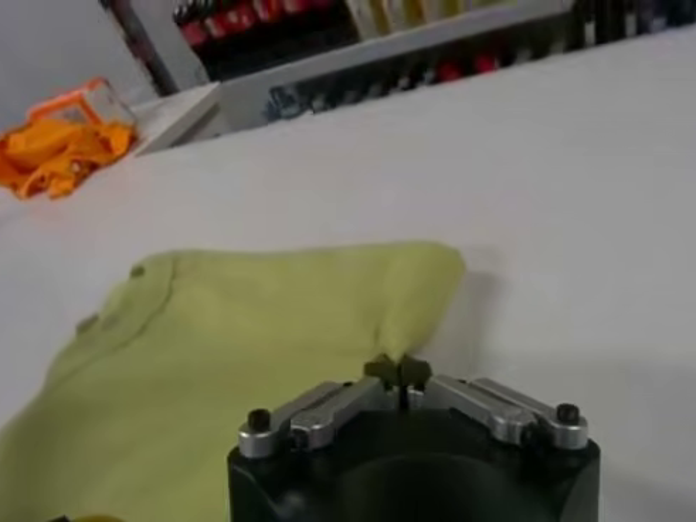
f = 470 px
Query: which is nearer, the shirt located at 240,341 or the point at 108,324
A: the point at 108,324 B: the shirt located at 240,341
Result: B: the shirt located at 240,341
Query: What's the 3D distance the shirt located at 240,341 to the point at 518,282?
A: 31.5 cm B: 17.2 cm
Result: B: 17.2 cm
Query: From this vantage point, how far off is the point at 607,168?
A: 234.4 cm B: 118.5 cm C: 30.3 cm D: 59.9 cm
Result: C: 30.3 cm
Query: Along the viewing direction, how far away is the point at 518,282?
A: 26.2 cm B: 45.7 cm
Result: A: 26.2 cm
